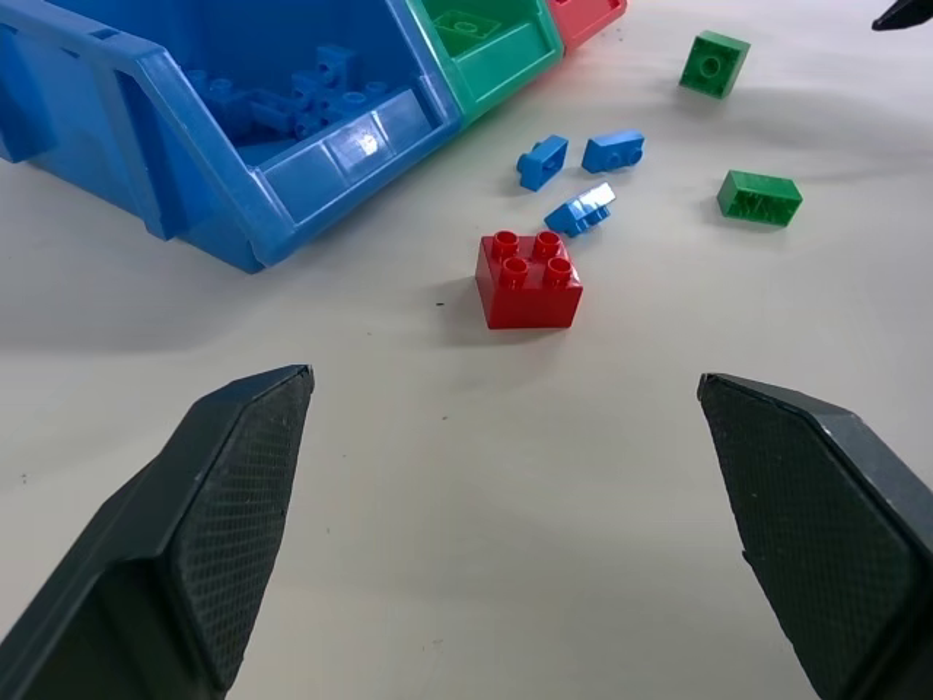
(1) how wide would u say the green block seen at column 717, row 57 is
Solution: 3.2cm
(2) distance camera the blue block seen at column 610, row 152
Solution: 28.7cm
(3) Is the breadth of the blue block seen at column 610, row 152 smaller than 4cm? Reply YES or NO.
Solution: YES
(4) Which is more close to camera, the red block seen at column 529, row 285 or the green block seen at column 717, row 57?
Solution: the red block
